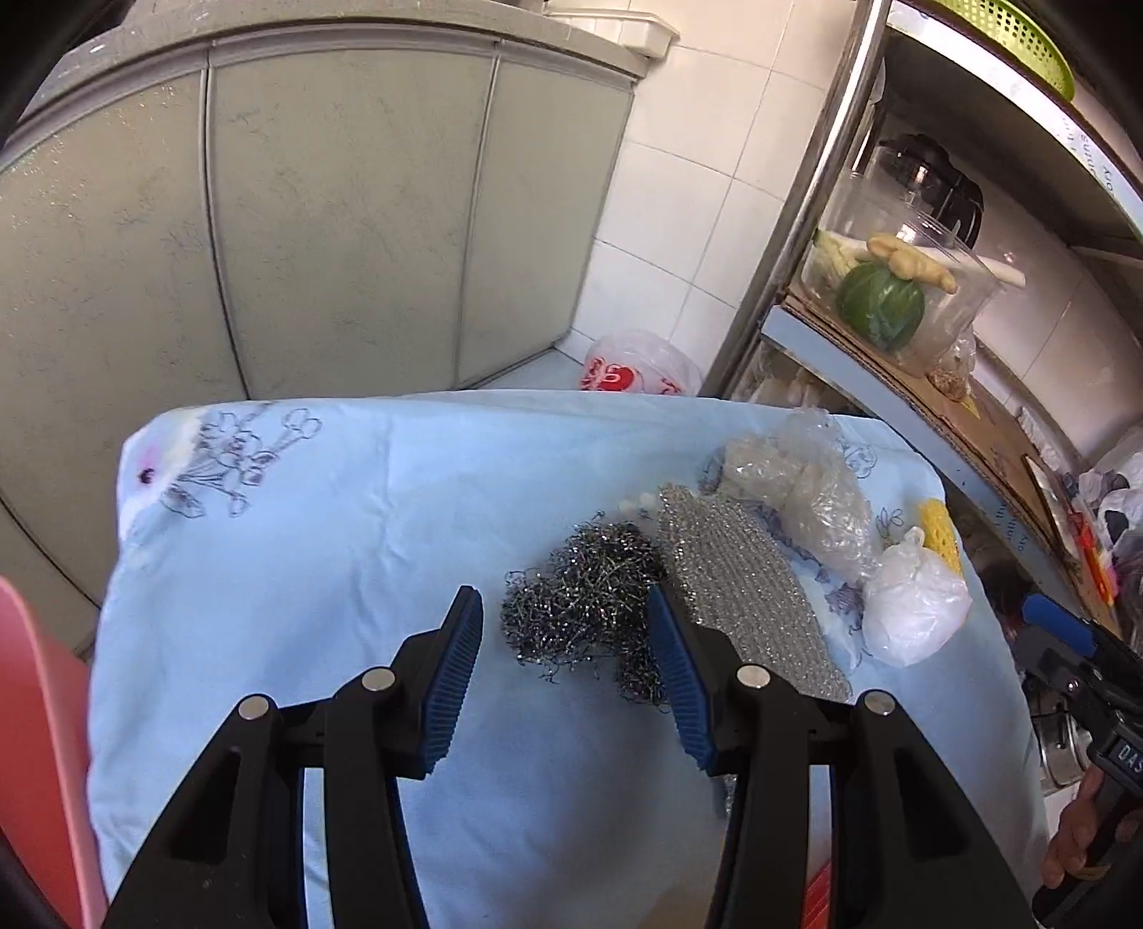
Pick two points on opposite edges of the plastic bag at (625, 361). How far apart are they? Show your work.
Real span ≈ 23.4 cm
Opposite edges: (585, 359), (697, 365)
Span in the image = √((697 - 585)² + (365 - 359)²) = 112 px
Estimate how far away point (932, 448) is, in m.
0.34
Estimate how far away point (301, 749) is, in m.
0.06
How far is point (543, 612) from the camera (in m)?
0.13
